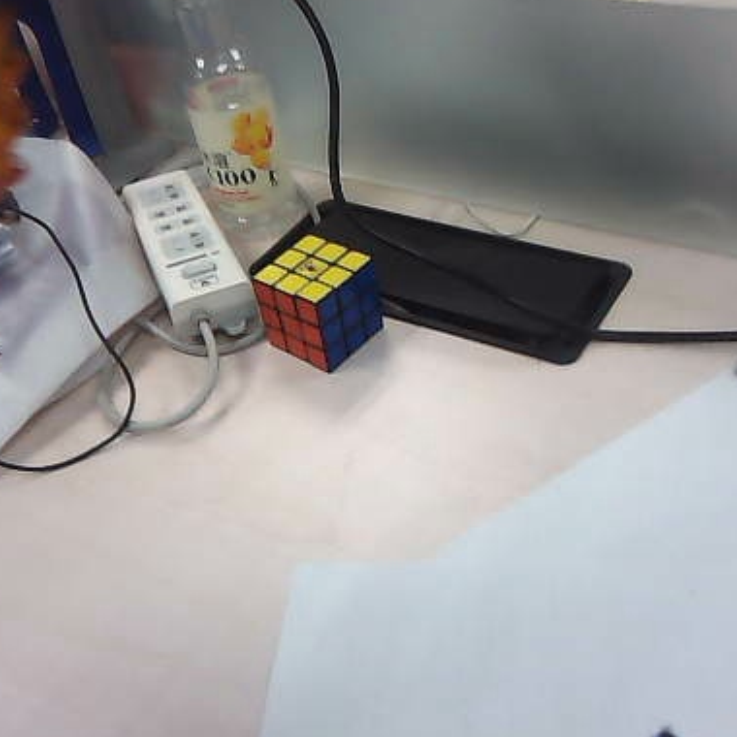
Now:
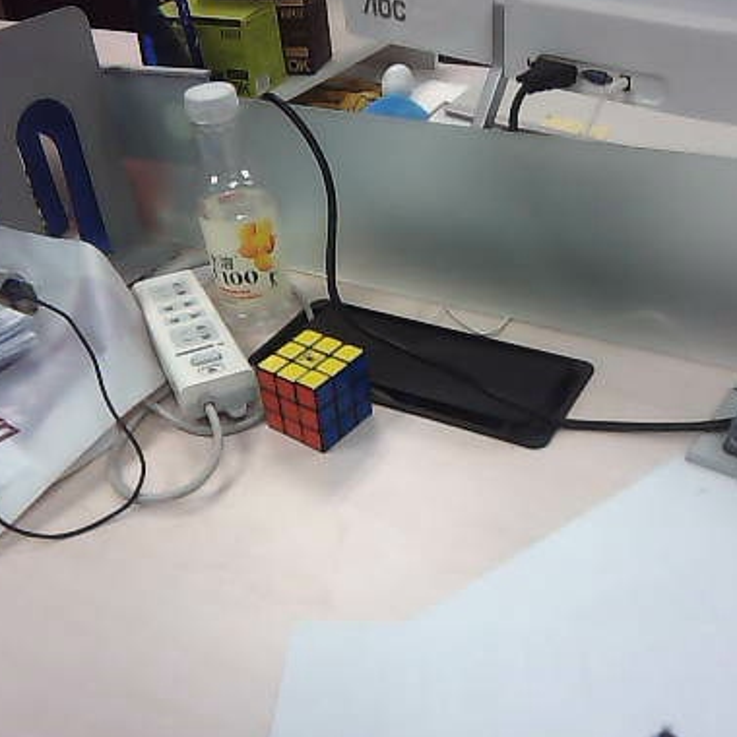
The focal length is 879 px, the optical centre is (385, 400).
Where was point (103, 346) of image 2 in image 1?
[88, 258]
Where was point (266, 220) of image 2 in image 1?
[262, 109]
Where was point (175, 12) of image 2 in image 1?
out of view
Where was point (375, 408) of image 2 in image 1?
[386, 321]
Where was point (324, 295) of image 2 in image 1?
[330, 195]
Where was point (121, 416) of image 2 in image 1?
[107, 336]
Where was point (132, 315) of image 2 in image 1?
[120, 222]
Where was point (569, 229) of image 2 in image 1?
[604, 110]
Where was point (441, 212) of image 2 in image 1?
[458, 95]
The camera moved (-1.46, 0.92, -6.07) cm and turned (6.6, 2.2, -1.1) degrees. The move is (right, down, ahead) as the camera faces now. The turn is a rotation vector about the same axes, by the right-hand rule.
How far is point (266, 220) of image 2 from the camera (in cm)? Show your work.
Match in image 1: (262, 109)
Lens distortion: small
Corrected for the turn = (262, 109) rotated by (-6.6, -2.2, 1.1) degrees = (236, 214)
Shift in x = 236 − 266 = -30 px
Pixels from centre = 236 − 385 = -149 px
Depth = (focal length × move right − pixels from centre × move ahead) / shift = (879 × (-1.46) − (-149) × (-6.07)) / (-30) = (-1283.34 − 904.43) / (-30) = -2187.77 / (-30) = 72.9 cm
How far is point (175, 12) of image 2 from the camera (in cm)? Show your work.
Match in image 1: out of view, so can't triangulate
Depth by eye ≈ 94.8 cm
